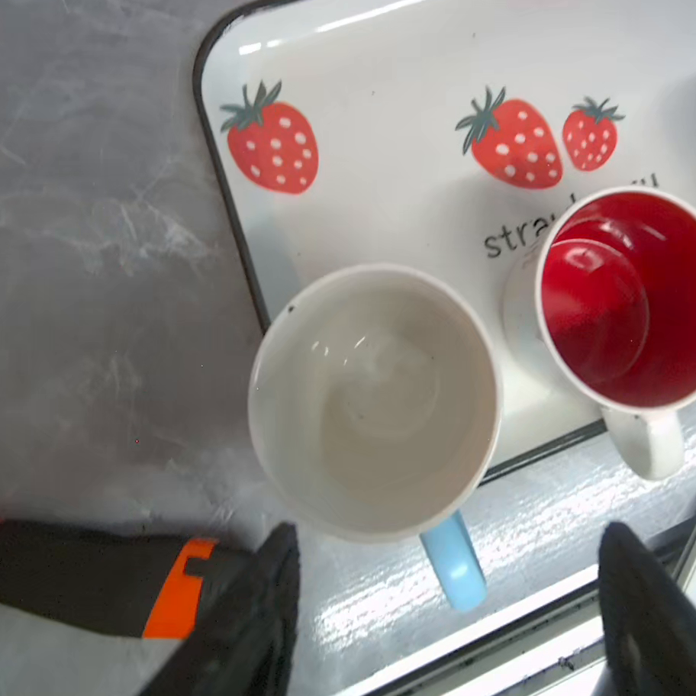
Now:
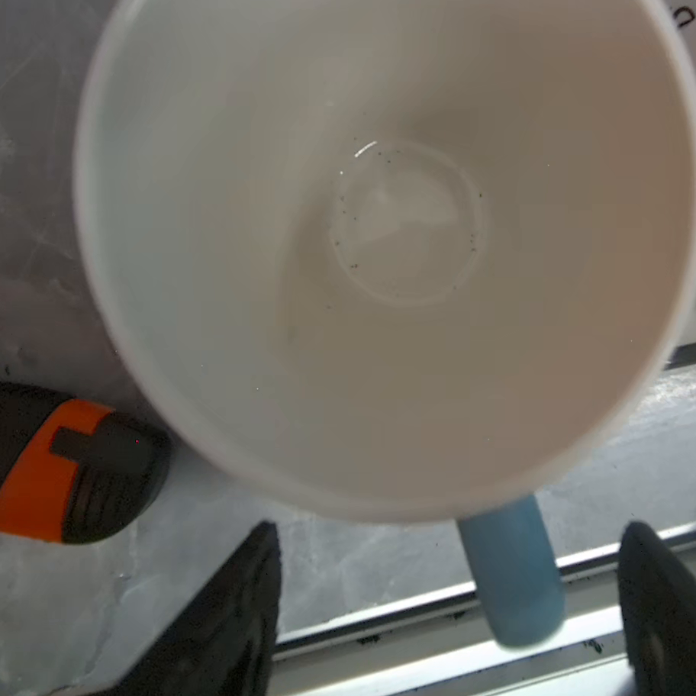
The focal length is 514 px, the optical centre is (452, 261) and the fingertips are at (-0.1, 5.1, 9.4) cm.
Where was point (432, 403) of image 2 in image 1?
[406, 491]
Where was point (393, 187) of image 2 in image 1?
[378, 359]
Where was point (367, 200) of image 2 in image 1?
[364, 371]
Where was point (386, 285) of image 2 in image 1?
[381, 424]
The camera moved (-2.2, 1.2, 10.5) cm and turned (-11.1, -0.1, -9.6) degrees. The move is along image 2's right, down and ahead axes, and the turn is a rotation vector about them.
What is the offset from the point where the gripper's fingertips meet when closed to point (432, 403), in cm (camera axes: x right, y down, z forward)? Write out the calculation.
In image 1: (406, 491)
Lens distortion: small, but non-square pixels can throw off triangulation
Depth by eye ~ 9.9 cm
Right of the camera = (x - centre x) * depth / focal length = (432 - 452) * 9.9 / 514 = -0.4 cm
Down from the camera = (y - centre y) * depth / focal length = (403 - 261) * 9.9 / 514 = 2.7 cm
From the fingertips = (right, down, depth) - fingertips = (-0.4, 2.7, 9.9) - (-0.1, 5.1, 9.4) = (-0.3, -2.4, 0.5) cm
Would closing now pinch that exact spot? no
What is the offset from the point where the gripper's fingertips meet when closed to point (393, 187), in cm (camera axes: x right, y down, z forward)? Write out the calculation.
In image 1: (378, 359)
Lens distortion: small, but non-square pixels can throw off triangulation
Depth by eye ~ 16.4 cm
Right of the camera ~ -1.9 cm
Down from the camera ~ -2.2 cm
From the fingertips = (right, down, depth) - fingertips = (-1.9, -2.2, 16.4) - (-0.1, 5.1, 9.4) = (-1.8, -7.3, 7.0) cm
Would closing now pinch that exact spot? no
